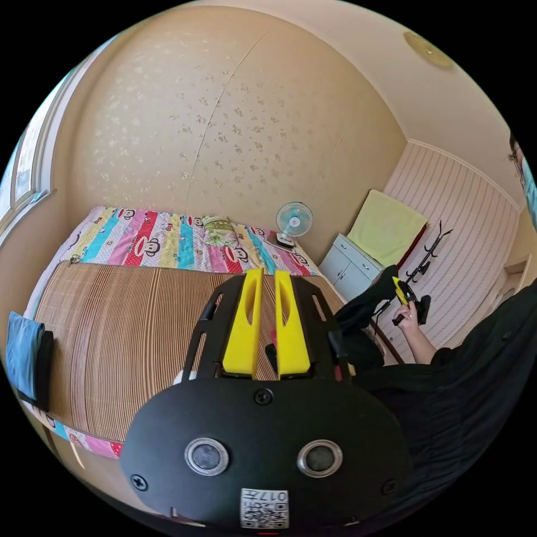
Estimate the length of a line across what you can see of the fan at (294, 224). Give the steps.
Real size ≈ 30.4 cm
Opposite edges: (277, 224), (311, 224)
Size in pixels = 311 - 277 = 34 px
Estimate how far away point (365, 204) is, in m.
1.774
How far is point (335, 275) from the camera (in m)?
2.020
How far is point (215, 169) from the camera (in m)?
1.014
